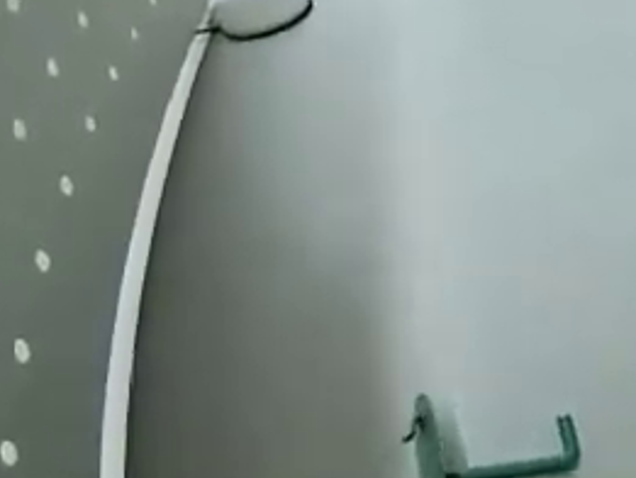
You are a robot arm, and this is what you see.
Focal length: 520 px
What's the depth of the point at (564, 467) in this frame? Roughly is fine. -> 113 mm.
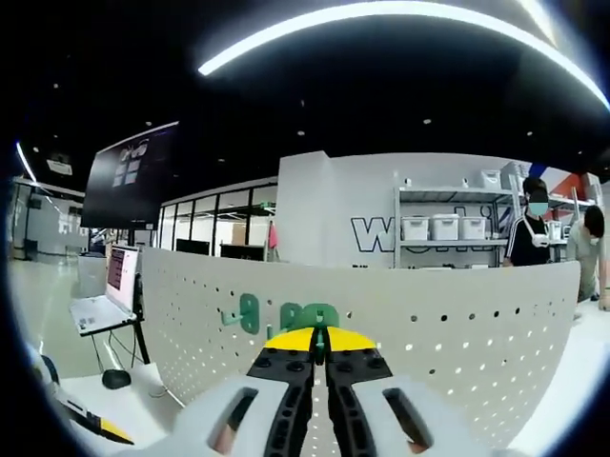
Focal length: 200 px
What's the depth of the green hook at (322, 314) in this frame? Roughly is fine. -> 123 mm.
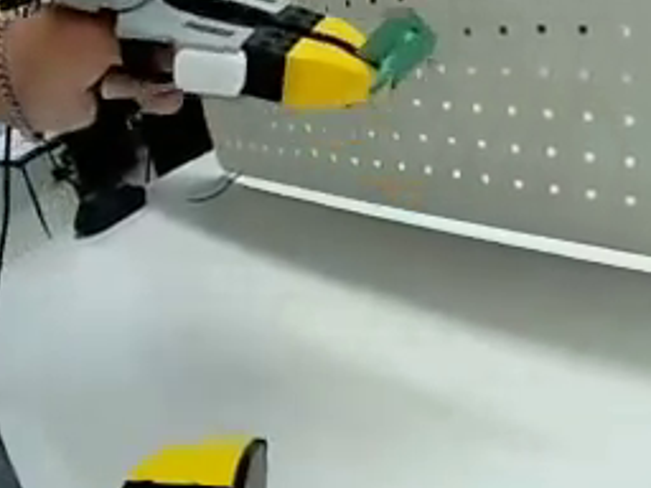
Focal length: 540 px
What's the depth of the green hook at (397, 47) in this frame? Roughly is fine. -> 220 mm.
